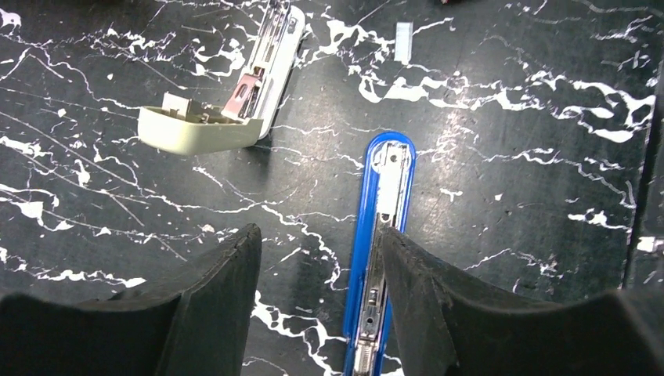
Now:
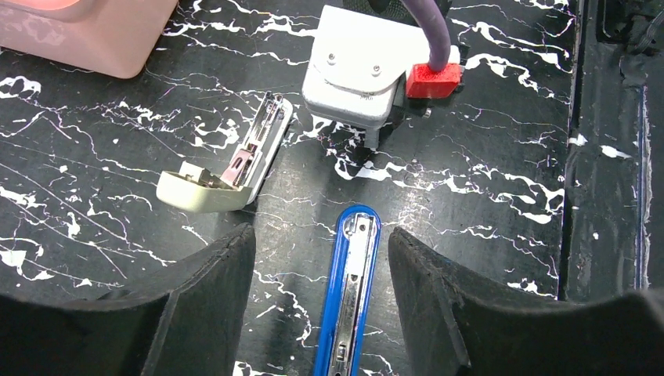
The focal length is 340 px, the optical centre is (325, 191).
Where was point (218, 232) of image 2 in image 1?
[232, 171]
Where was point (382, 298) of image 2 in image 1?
[418, 236]
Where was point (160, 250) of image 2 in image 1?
[173, 194]
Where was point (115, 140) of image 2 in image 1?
[109, 76]
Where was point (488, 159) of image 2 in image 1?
[552, 64]
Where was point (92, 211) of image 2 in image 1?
[98, 157]
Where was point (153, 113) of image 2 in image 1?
[145, 40]
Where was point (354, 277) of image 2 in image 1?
[385, 216]
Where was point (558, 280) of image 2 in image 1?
[635, 209]
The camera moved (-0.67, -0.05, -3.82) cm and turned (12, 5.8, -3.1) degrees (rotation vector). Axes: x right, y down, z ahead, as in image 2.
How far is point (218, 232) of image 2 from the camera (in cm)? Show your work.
Match in image 1: (232, 171)
Lens distortion: small
Corrected for the turn = (232, 171) rotated by (-12, -5.8, 3.1) degrees = (192, 237)
Disparity in x = 192 - 218 = -26 px
Pixels from centre = 192 - 325 = -133 px
Depth = (focal length · move right - pixels from centre · move ahead) / disparity = (340 · (-0.67) - (-133) · (-3.82)) / (-26) = (-227.8 - 508.06) / (-26) = -735.86 / (-26) = 28.3 cm
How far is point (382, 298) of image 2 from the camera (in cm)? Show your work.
Match in image 1: (418, 236)
Lens distortion: small
Corrected for the turn = (418, 236) rotated by (-12, -5.8, 3.1) degrees = (381, 314)
Disparity in y = 314 - 298 = 16 px
Pixels from centre = 314 - 191 = 123 px
Depth = (focal length · move down - pixels from centre · move ahead) / disparity = (340 · (-0.05) - 123 · (-3.82)) / 16 = (-17 - (-469.86)) / 16 = 452.86 / 16 = 28.3 cm
